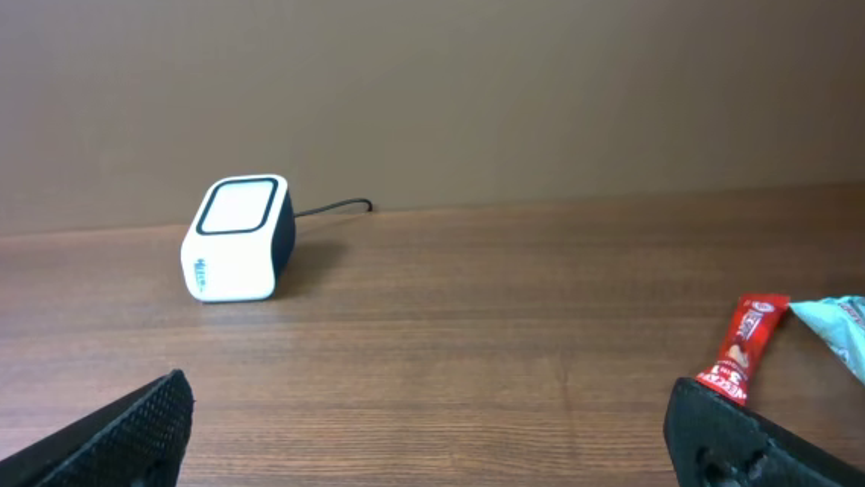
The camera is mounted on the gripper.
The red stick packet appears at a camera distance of 367mm.
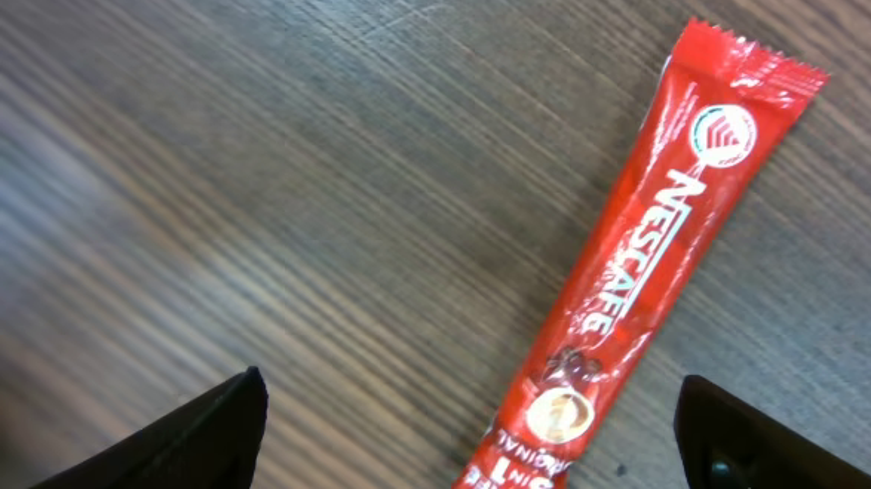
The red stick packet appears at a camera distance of 115mm.
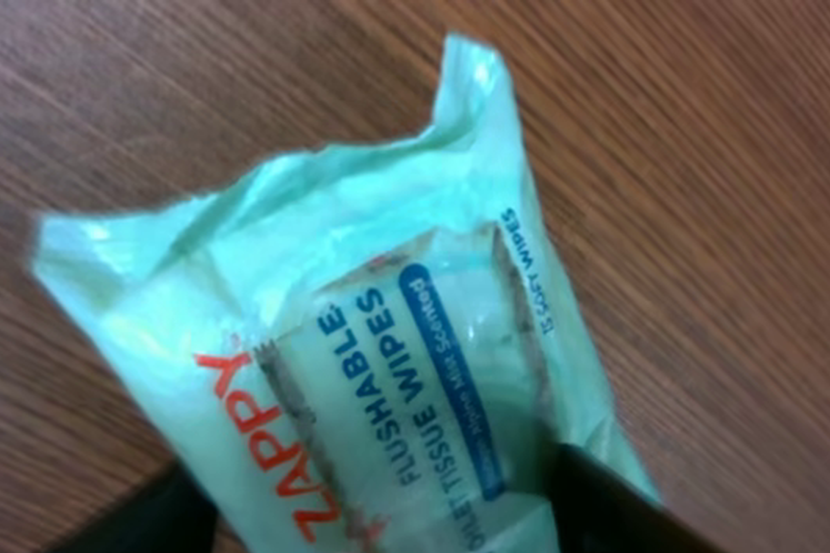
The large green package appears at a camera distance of 76mm.
